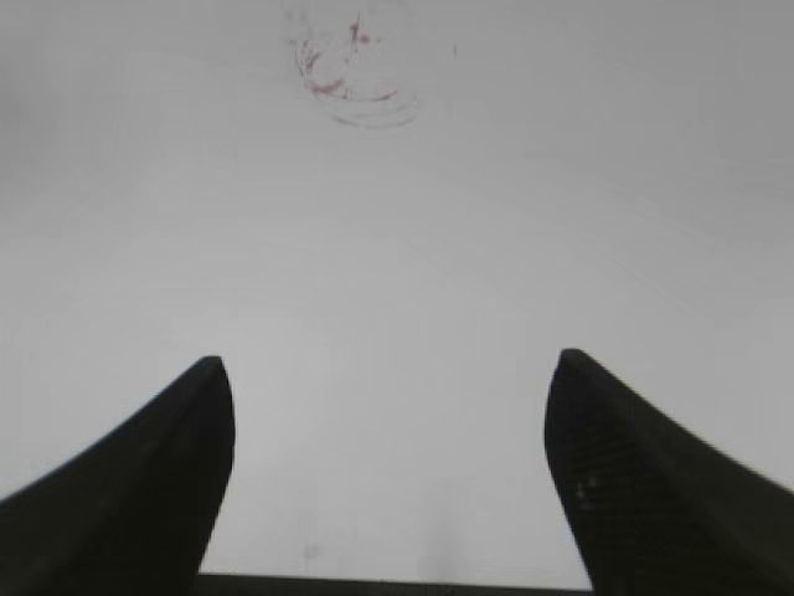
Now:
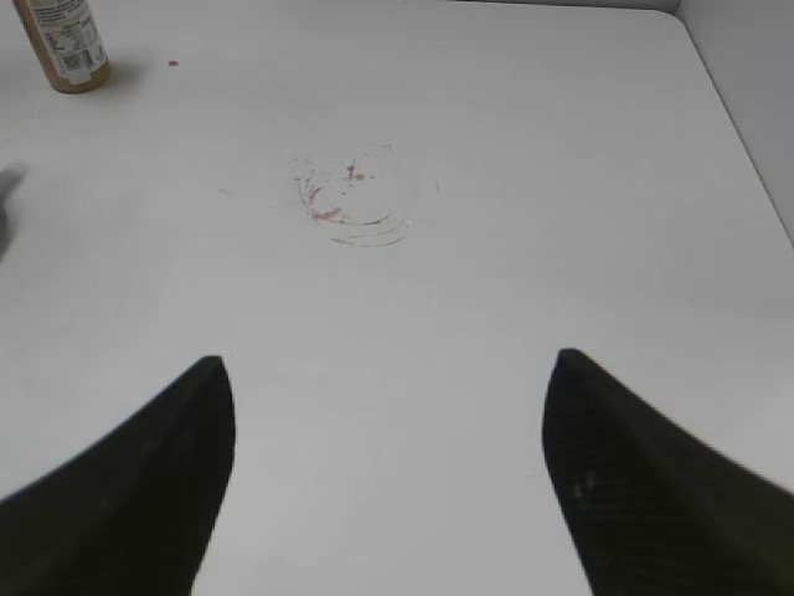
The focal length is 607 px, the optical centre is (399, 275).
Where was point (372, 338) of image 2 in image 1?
[380, 235]
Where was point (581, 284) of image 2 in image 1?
[614, 173]
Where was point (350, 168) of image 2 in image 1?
[353, 27]
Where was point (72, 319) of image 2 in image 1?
[51, 211]
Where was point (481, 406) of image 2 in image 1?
[497, 312]
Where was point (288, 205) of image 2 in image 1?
[283, 76]
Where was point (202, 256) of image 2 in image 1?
[189, 138]
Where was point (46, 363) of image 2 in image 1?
[27, 260]
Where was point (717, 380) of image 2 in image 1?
[756, 284]
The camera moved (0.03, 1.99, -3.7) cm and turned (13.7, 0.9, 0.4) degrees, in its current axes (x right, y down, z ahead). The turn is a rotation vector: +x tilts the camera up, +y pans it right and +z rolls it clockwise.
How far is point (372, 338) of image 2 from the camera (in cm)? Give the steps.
Same point in image 1: (380, 235)
Lens distortion: small
With the camera's turn undone = (380, 235) rotated by (-13.7, -0.9, -0.4) degrees = (370, 381)
Disparity in y = 381 - 338 = 43 px
Pixels from centre = 381 - 275 = 106 px
Depth = (focal length * move down - pixels from centre * move ahead) / disparity = (607 * 1.99 - 106 * (-3.7)) / 43 = (1207.93 - (-392.2)) / 43 = 1600.13 / 43 = 37.2 cm
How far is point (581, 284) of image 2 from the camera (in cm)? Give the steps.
Same point in image 1: (614, 173)
Lens distortion: small
With the camera's turn undone = (614, 173) rotated by (-13.7, -0.9, -0.4) degrees = (601, 318)
Disparity in y = 318 - 284 = 34 px
Pixels from centre = 318 - 275 = 43 px
Depth = (focal length * move down - pixels from centre * move ahead) / disparity = (607 * 1.99 - 43 * (-3.7)) / 34 = (1207.93 - (-159.1)) / 34 = 1367.03 / 34 = 40.2 cm
